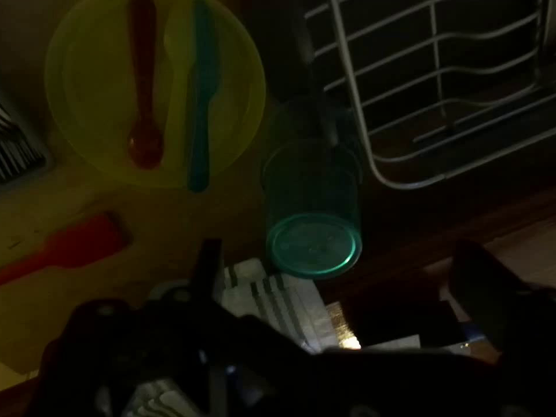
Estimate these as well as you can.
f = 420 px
the cup at (313, 243) z distance from camera:
270 millimetres
range to the spot at (38, 125):
372 millimetres
the spot at (24, 372) minus the spot at (81, 239) depth:
118 millimetres
the spot at (81, 239) / the cup at (313, 243) distance:
301 millimetres
